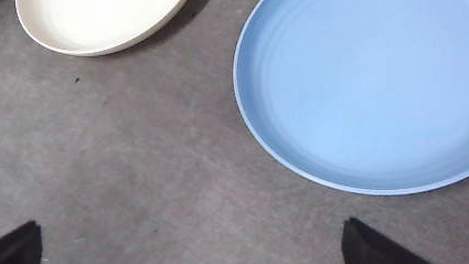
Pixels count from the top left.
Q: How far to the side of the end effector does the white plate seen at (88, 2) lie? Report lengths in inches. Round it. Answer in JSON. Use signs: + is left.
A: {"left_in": 4}
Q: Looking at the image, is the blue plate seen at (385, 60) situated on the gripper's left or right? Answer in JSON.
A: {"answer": "right"}
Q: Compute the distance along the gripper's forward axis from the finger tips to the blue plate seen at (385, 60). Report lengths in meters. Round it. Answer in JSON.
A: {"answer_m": 0.24}
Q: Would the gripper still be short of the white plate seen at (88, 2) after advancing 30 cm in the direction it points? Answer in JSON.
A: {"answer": true}
